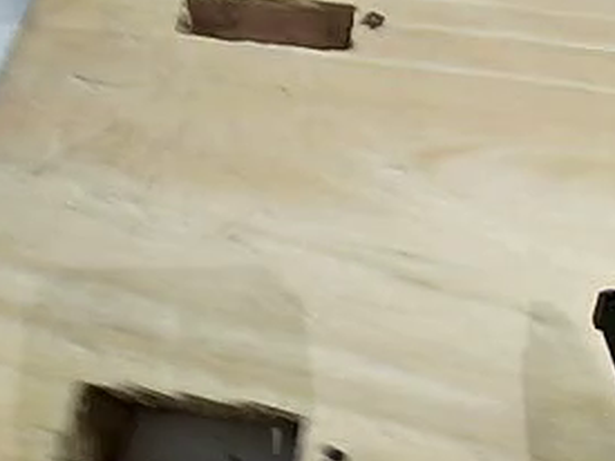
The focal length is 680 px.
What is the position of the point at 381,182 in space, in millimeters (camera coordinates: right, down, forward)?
(13, -9, 126)

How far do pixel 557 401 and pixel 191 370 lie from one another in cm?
5.6

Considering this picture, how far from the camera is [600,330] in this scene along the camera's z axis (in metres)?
0.108

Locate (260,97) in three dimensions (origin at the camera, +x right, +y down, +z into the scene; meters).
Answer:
(-0.009, -0.026, 0.136)

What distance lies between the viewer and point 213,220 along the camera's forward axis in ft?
0.392

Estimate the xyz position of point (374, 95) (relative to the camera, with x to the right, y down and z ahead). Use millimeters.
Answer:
(13, -26, 137)

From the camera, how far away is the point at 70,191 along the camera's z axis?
4.80 inches

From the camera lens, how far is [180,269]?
114 millimetres

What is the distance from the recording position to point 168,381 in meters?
0.103

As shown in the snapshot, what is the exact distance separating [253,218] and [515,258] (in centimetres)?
4.5

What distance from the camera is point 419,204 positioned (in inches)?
4.86

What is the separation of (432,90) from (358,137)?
0.063 feet

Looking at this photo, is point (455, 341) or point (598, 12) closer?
point (455, 341)

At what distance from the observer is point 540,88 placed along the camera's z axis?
140 mm

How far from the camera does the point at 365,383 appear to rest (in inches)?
4.11

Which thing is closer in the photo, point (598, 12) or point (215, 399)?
point (215, 399)

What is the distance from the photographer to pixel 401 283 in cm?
11.4

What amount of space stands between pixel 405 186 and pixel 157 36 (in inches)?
2.45

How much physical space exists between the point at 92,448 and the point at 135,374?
1.4 centimetres
